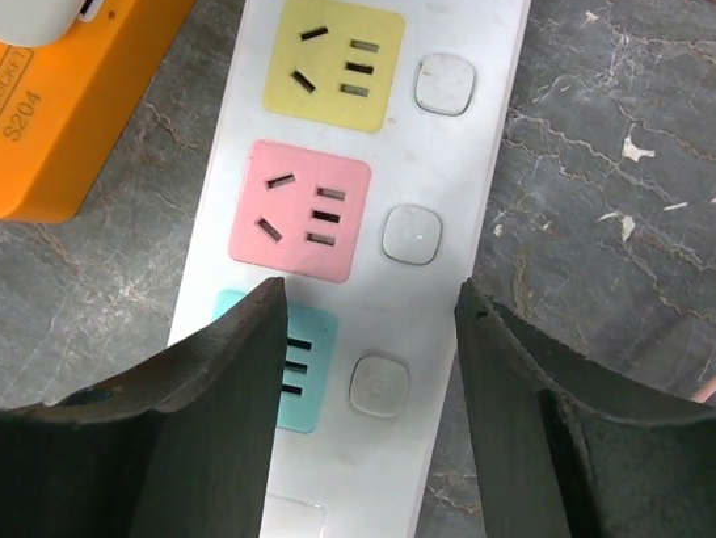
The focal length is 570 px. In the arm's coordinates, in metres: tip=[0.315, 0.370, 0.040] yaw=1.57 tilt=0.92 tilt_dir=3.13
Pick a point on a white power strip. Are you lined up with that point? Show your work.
White power strip: pixel (344, 200)
Spot straight below the gripper: (371, 287)
Error right in the image ≈ -0.007 m
Error up in the image ≈ 0.023 m
Image right, in the arm's axes = (cos(yaw), sin(yaw)) = (cos(1.57), sin(1.57)) = (0.001, 1.000)
Image up, in the arm's axes = (-sin(yaw), cos(yaw)) = (-1.000, 0.001)
Move = error right · image right + error up · image up = -0.007 · (0.001, 1.000) + 0.023 · (-1.000, 0.001) = (-0.023, -0.007) m
New position = tip + move = (0.315, 0.370) + (-0.023, -0.007) = (0.292, 0.363) m
Distance to move = √((-0.023)² + (-0.007)²) = 0.024 m
Lined up (within 0.02 m)? 0.024 ≥ 0.02, so no
